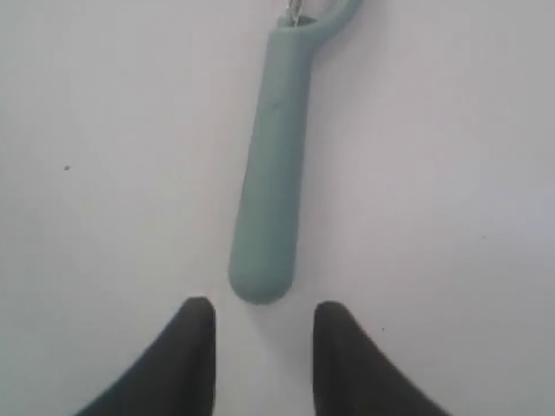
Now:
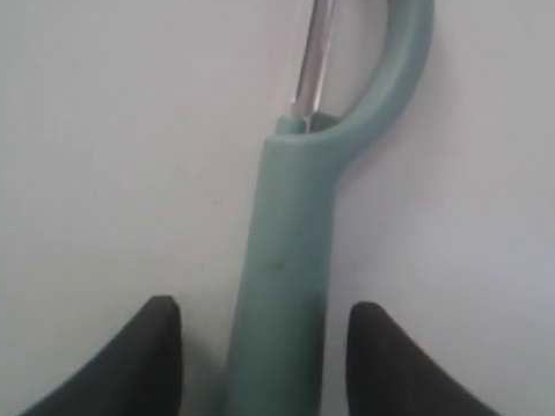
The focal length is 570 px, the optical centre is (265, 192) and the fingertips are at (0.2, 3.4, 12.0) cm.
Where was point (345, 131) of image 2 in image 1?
[321, 25]
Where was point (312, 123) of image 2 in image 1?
[298, 21]
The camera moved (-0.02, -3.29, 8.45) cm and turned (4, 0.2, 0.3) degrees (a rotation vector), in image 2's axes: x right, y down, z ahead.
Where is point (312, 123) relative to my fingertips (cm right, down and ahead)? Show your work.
Match in image 1: (298, 21)
Lens distortion: small
With the camera's turn undone = (298, 21) rotated by (-4, -0.2, -0.3) degrees = (295, 63)
Shift in y = 63 - 123 = -60 px
Pixels from centre = 63 - 192 = -129 px
Depth = (focal length * move down - pixels from centre * move ahead) / shift = (570 * (-3.29) - (-129) * 8.45) / (-60) = (-1875.3 - (-1090.05)) / (-60) = -785.25 / (-60) = 13.1 cm
Right of the camera = (x - centre x) * depth / focal length = (312 - 265) * 13.1 / 570 = 1.1 cm
Down from the camera = (y - centre y) * depth / focal length = (123 - 192) * 13.1 / 570 = -1.6 cm
From the fingertips = (right, down, depth) - fingertips = (1.1, -1.6, 13.1) - (0.2, 3.4, 12.0) = (0.9, -5.0, 1.1) cm
Is that point where the fingertips would close? no
